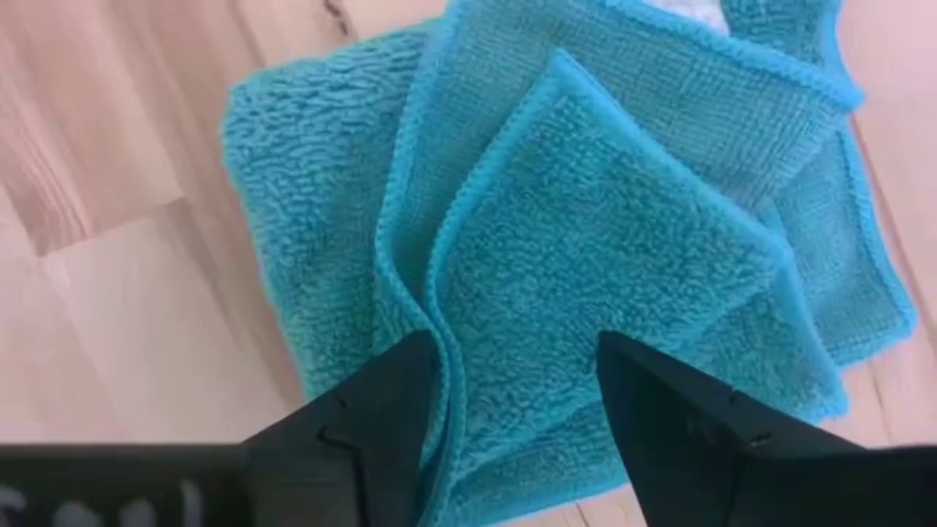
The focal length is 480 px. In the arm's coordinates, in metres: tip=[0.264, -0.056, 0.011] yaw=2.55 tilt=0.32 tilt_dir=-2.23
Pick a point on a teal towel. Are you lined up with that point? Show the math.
Teal towel: pixel (587, 251)
Where the gripper would land: (512, 339)
Offset right in the picture ≈ 0.018 m
Offset up in the picture ≈ 0.023 m
Picture right, in the arm's axes = (cos(yaw), sin(yaw)) = (cos(2.55), sin(2.55)) = (-0.830, 0.558)
Picture up, in the arm's axes = (-sin(yaw), cos(yaw)) = (-0.558, -0.830)
Move = offset right × picture right + offset up × picture up = 0.018 × (-0.830, 0.558) + 0.023 × (-0.558, -0.830) = (-0.028, -0.009) m
Goal = tip + move = (0.264, -0.056) + (-0.028, -0.009) = (0.236, -0.065) m
Distance to move = √((-0.028)² + (-0.009)²) = 0.029 m
Lined up (within 0.02 m)? 0.029 ≥ 0.02, so no
